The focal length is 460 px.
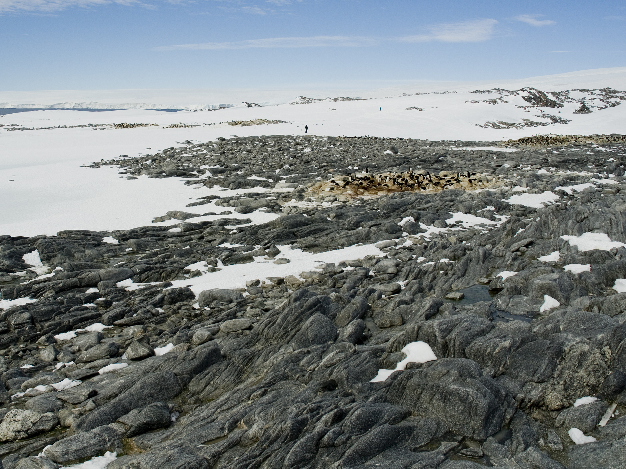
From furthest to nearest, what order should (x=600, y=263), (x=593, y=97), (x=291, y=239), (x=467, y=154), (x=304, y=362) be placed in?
1. (x=593, y=97)
2. (x=467, y=154)
3. (x=291, y=239)
4. (x=600, y=263)
5. (x=304, y=362)

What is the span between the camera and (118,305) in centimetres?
1199

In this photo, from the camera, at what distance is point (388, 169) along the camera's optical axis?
3020cm

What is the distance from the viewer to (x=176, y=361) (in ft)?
29.0

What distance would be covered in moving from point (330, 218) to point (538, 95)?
69289 millimetres

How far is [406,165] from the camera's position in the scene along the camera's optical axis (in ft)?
102

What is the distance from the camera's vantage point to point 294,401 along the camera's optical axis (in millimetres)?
7144

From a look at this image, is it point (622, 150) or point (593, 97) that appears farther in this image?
point (593, 97)

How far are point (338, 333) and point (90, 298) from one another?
23.1 ft

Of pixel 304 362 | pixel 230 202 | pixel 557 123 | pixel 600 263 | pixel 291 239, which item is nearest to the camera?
pixel 304 362

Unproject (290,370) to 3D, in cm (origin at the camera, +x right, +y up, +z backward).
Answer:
(-40, -243, -817)

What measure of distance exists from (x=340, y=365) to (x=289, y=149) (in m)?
31.8

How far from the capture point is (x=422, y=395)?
22.3ft

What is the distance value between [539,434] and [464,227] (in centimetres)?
1213

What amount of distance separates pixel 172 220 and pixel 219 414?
44.1 feet

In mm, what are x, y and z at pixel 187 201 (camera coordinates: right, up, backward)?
(-6161, 1614, -22511)

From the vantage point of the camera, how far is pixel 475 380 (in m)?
6.79

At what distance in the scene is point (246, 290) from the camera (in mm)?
12713

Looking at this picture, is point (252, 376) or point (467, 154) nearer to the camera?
point (252, 376)

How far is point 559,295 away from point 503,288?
1.66m

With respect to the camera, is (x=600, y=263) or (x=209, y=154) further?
(x=209, y=154)

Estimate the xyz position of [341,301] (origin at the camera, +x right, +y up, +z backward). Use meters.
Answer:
(0.69, -1.65, -11.19)

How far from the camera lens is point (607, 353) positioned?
7.05 meters
